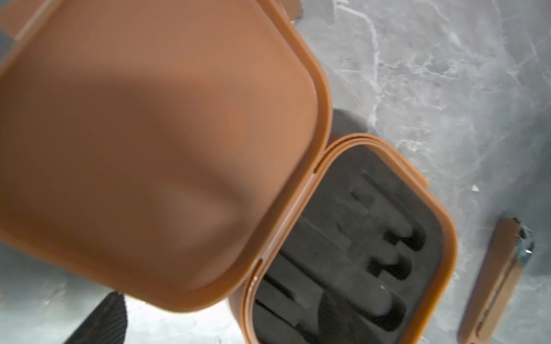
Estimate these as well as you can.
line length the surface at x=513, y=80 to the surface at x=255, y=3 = 196 millimeters
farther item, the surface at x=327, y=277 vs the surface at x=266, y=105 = the surface at x=327, y=277
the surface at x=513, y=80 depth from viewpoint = 219 millimeters
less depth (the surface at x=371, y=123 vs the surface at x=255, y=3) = the surface at x=255, y=3
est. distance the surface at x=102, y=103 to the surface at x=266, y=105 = 67 millimeters
